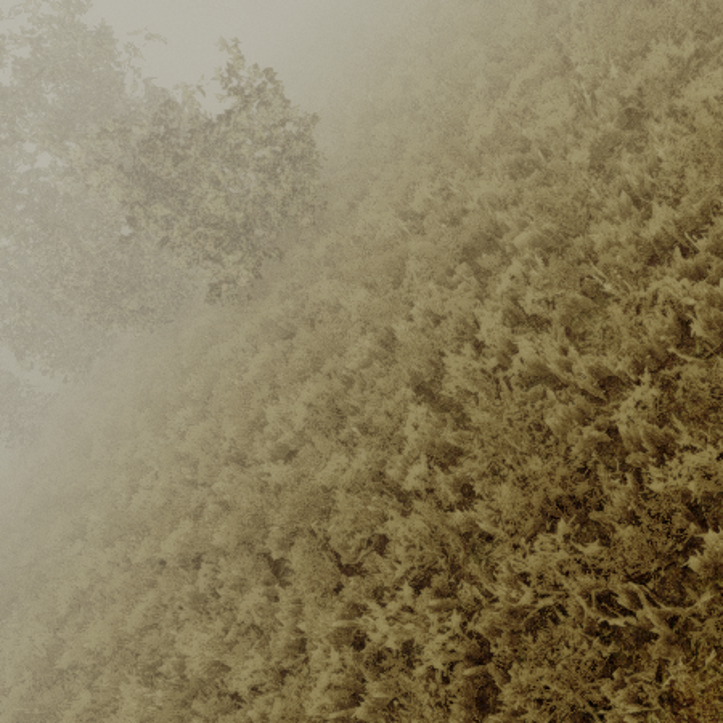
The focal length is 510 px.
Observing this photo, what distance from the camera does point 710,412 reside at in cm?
355

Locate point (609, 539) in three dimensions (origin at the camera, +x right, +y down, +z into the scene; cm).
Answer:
(181, 128, 365)

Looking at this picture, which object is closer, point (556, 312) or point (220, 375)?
point (556, 312)

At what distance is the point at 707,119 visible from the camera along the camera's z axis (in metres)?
4.09

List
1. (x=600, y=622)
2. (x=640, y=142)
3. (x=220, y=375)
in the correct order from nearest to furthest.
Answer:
(x=600, y=622), (x=640, y=142), (x=220, y=375)

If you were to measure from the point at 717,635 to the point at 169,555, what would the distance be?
6487 mm

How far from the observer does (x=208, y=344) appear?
11592 millimetres

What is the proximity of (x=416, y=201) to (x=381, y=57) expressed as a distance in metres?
8.61

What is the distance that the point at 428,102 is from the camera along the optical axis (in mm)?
9712

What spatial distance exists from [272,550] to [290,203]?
6599mm

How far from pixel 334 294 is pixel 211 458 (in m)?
3.39

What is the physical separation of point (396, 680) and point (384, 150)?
28.5 feet

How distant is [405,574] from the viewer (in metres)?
4.81

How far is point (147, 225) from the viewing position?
9789mm

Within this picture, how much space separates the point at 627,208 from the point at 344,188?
6.41 meters

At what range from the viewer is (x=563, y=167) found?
5654 mm

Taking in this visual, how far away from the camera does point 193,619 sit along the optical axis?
21.2ft

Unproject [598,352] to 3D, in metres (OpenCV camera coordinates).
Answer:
(1.99, -0.08, 4.15)

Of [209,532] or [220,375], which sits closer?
[209,532]

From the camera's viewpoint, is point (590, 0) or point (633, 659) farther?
point (590, 0)

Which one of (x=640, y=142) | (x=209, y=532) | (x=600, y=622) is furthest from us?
(x=209, y=532)

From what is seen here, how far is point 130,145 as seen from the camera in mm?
11955
